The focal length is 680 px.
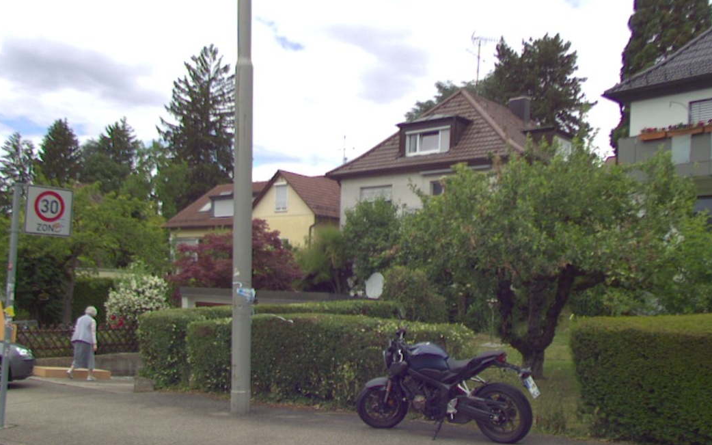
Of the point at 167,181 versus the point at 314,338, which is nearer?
the point at 314,338

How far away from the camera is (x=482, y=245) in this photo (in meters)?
9.16

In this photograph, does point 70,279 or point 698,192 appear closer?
point 698,192

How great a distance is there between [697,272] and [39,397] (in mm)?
9737

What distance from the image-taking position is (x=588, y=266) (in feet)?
31.8

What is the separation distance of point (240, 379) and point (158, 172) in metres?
61.5

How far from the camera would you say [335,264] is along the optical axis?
2316 centimetres

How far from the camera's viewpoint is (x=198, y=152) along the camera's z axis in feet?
249

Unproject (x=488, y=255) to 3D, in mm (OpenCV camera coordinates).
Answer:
(1944, 484, 9998)

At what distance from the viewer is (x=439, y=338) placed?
730 centimetres

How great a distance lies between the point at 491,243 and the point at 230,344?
13.8 feet

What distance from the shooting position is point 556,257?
8.89 meters

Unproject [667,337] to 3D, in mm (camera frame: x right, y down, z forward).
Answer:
(2949, 1056, 6415)

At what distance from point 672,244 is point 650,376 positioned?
2460mm

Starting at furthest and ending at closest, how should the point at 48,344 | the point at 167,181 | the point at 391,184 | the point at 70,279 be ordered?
the point at 167,181, the point at 391,184, the point at 70,279, the point at 48,344

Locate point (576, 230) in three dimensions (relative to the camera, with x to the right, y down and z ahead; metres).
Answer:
(2.73, 0.10, 8.52)

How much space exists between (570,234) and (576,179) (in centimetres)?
130

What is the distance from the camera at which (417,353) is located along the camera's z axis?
23.4 ft

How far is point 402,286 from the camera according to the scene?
17.2 m

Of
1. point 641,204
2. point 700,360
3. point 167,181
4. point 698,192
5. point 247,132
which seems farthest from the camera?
point 167,181

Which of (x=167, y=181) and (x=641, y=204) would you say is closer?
(x=641, y=204)

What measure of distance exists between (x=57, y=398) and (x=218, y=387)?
2.44m

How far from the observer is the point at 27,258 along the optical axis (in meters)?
22.8
